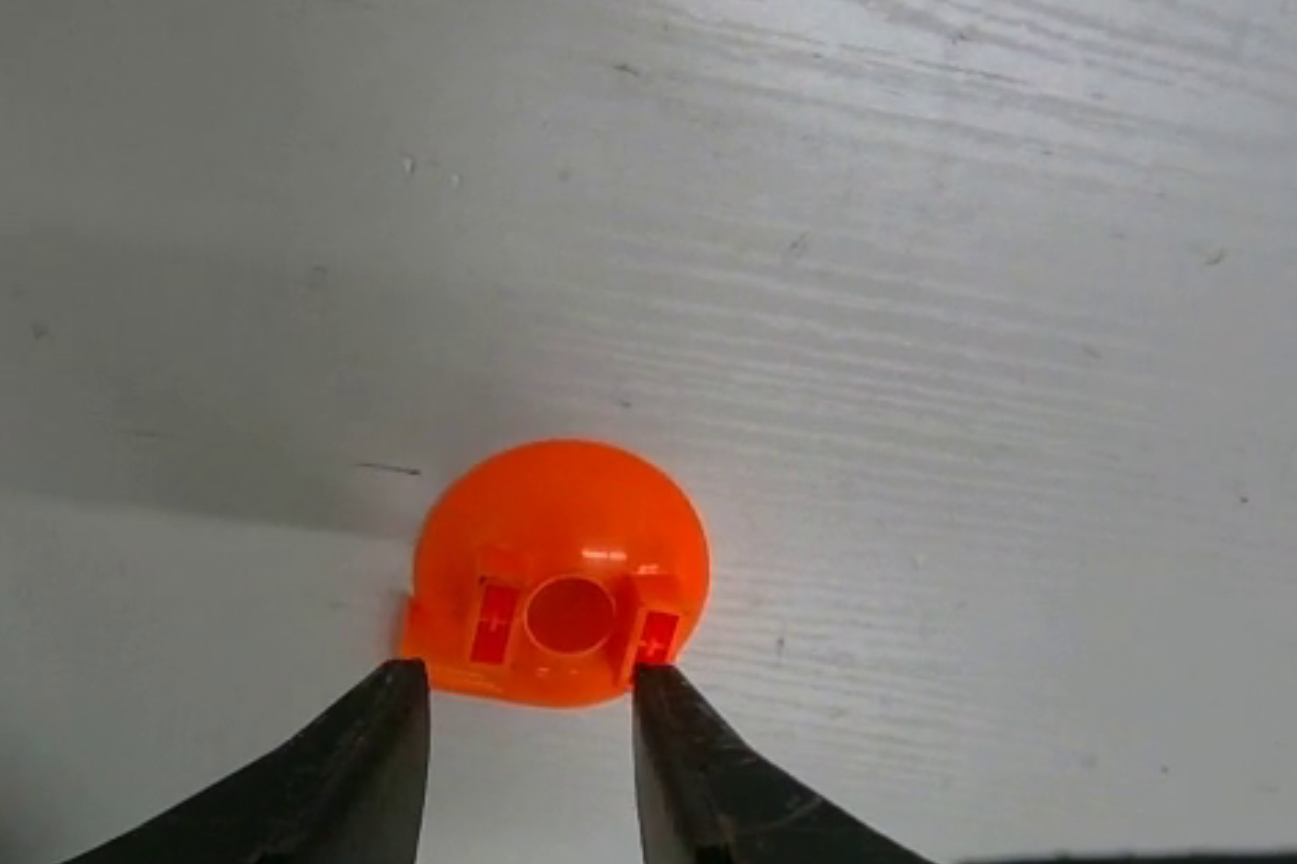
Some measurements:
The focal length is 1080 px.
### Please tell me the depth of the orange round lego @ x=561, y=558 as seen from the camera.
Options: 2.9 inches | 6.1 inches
6.1 inches

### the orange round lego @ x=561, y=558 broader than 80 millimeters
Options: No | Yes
No

